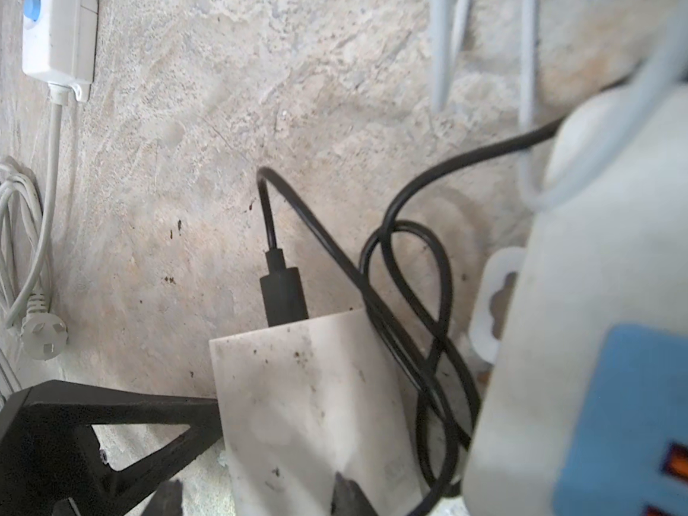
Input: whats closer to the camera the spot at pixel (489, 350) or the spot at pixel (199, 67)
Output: The spot at pixel (489, 350).
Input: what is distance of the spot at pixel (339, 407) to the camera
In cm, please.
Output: About 9.9 cm.
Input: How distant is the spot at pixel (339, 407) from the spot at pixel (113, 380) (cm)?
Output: About 19.4 cm.
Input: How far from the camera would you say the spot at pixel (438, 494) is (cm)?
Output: About 11.0 cm.
